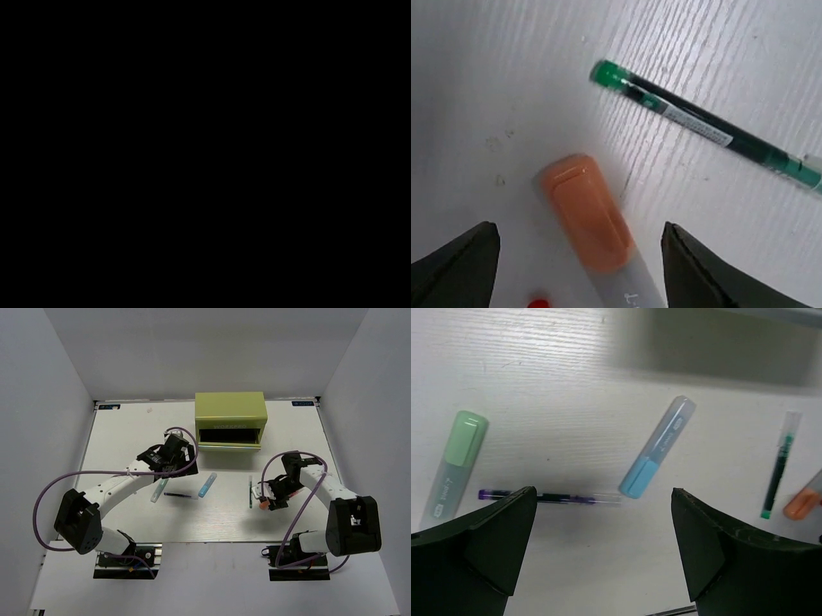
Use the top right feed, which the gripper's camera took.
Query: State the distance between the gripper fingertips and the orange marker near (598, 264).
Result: 33 millimetres
